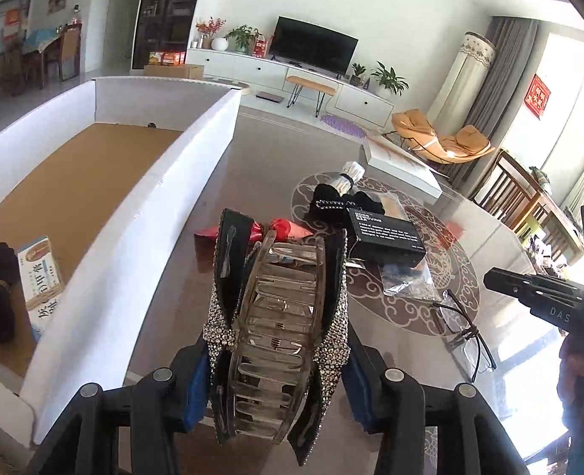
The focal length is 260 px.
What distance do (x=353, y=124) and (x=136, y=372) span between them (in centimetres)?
295.5

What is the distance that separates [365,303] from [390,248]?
0.074 meters

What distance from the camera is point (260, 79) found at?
2533 mm

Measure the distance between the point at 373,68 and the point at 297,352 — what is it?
10.366 ft

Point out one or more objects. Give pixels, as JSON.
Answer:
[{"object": "glasses", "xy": [462, 329]}, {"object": "small carton", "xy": [41, 282]}, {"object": "white box", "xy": [181, 202]}]

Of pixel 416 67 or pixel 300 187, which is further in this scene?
pixel 416 67

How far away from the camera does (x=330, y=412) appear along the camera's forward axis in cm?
18.3

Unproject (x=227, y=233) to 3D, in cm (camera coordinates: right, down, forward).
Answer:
(-2.6, -0.2, 10.3)

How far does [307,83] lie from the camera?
2325mm

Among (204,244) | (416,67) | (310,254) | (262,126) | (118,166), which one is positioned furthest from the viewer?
(416,67)

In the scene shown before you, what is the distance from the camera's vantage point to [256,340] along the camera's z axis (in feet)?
0.305

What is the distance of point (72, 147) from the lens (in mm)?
321

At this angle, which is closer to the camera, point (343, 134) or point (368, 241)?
point (368, 241)

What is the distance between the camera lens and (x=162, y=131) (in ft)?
1.379

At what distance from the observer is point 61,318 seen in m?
0.081

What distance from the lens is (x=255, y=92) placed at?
255.2cm

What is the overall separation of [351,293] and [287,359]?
20.8 cm

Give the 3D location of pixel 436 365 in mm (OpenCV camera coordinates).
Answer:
(173, 144, 246)
